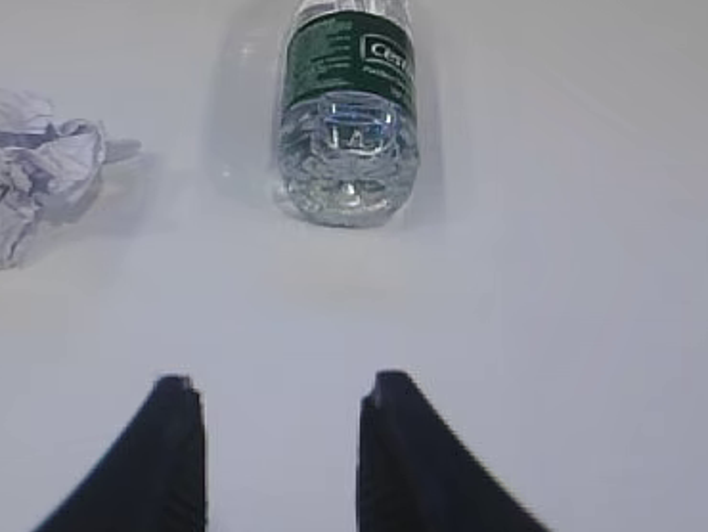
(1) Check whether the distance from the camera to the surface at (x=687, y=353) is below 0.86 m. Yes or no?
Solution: Yes
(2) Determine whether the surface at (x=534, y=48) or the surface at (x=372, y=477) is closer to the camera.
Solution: The surface at (x=372, y=477)
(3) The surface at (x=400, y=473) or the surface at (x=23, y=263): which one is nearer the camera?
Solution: The surface at (x=400, y=473)
